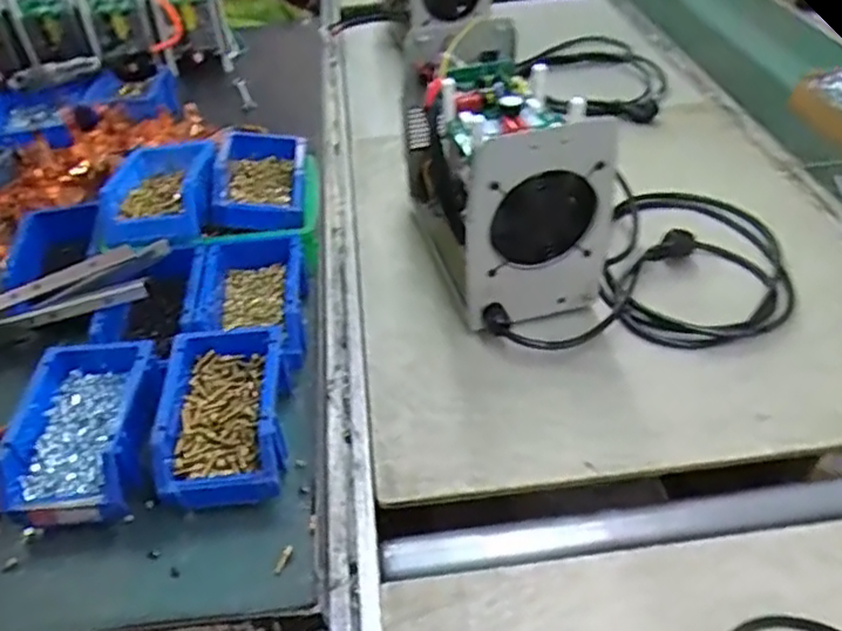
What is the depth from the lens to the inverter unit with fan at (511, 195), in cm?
78.3
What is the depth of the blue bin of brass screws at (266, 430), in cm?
64.6
